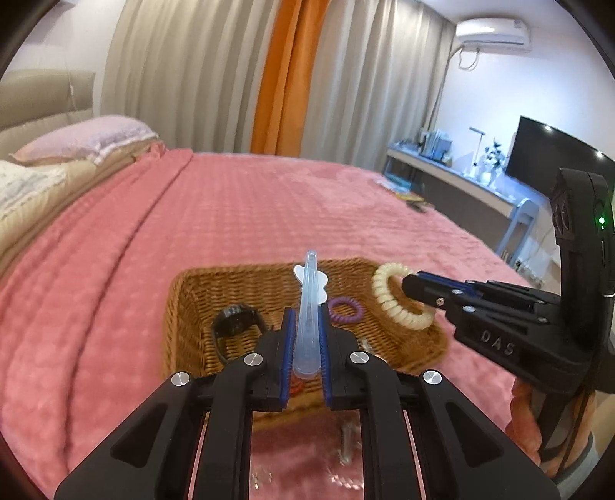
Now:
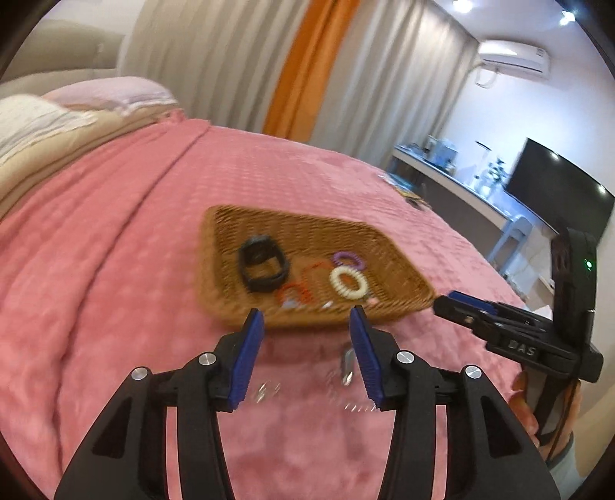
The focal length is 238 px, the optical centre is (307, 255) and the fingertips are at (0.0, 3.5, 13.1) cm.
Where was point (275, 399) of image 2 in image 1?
[269, 487]
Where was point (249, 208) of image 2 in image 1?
[223, 268]
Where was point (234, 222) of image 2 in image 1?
[209, 286]
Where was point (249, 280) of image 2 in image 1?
[229, 355]
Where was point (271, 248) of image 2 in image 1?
[250, 317]
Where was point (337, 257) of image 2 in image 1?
[332, 306]
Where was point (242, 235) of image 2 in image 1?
[220, 299]
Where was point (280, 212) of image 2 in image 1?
[259, 267]
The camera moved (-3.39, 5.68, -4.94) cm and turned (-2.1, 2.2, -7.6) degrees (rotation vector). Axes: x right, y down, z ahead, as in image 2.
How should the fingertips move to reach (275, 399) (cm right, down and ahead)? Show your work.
Match in image 1: (269, 487)
Lens distortion: too large to triangulate
Estimated depth ~ 17.8 cm
Right of the camera ~ -2.8 cm
Down from the camera ~ 12.5 cm
From the fingertips = (right, down, depth) - fingertips = (-2.8, 12.5, 17.8) - (0.0, 3.5, 13.1) = (-2.8, 9.0, 4.7) cm
Between the fingers? no
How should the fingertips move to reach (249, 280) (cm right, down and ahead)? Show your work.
Match in image 1: (229, 355)
Lens distortion: too large to triangulate
Estimated depth ~ 24.5 cm
Right of the camera ~ -6.1 cm
Down from the camera ~ 2.7 cm
From the fingertips = (right, down, depth) - fingertips = (-6.1, 2.7, 24.5) - (0.0, 3.5, 13.1) = (-6.1, -0.8, 11.4) cm
Between the fingers? no
